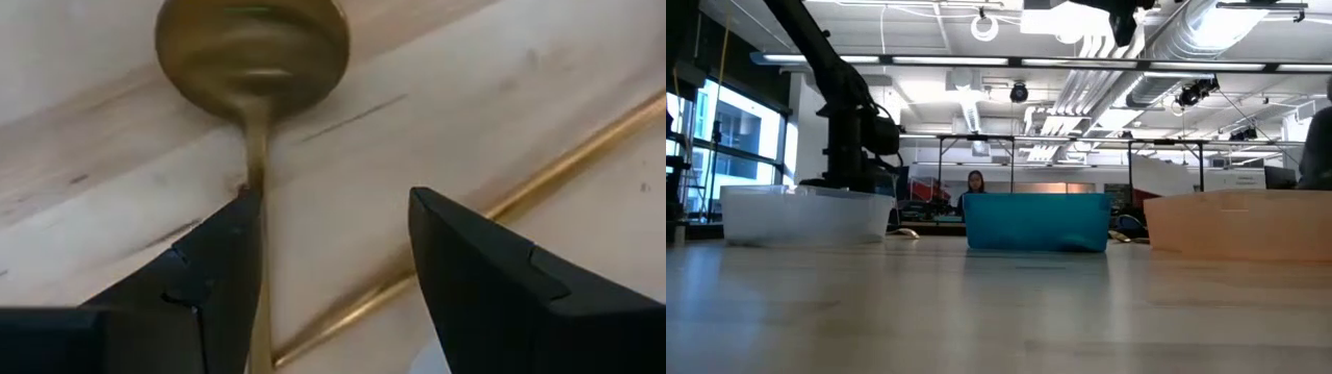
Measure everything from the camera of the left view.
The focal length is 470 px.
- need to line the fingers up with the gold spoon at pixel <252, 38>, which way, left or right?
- left
